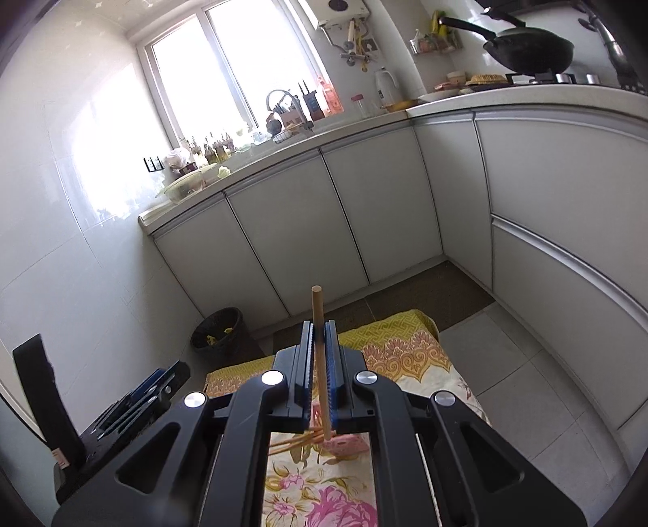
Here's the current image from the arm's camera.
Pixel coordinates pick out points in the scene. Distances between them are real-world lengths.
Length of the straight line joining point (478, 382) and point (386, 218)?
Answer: approximately 74.2 cm
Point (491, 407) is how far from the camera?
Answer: approximately 52.8 cm
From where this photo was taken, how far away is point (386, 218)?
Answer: approximately 102.6 cm
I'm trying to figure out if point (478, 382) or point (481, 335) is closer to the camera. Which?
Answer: point (478, 382)
